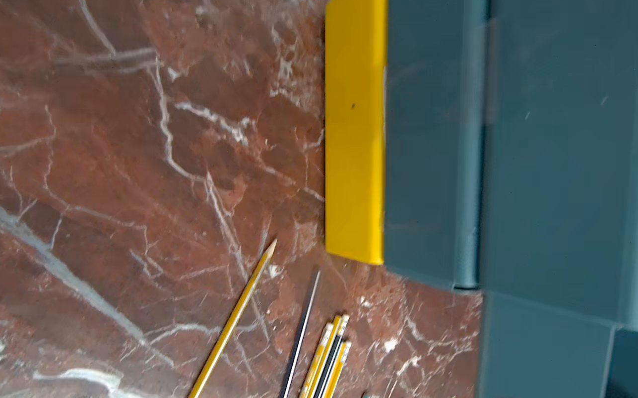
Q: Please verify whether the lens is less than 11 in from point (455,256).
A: Yes.
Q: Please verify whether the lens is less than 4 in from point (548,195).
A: No.
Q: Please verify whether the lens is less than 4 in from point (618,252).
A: No.
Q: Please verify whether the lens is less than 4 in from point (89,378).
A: No.
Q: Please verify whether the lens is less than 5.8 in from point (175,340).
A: No.
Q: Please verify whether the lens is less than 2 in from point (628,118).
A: No.
